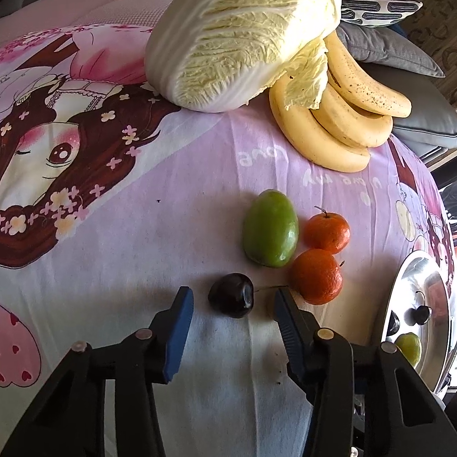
how far the green fruit @ column 272, row 224 from the dark cherry @ column 232, row 293
Tell me briefly. -> 4.7 centimetres or so.
To pick up the green fruit @ column 272, row 224, how wide is it across? Tell me briefly. -> Close to 3.6 centimetres.
Do you know how wide the dark cherry @ column 232, row 293 is? Tell me briefly. -> Just about 2.6 centimetres.
Depth estimate for the green fruit @ column 272, row 224, please. Tell me briefly. -> About 13.2 centimetres.
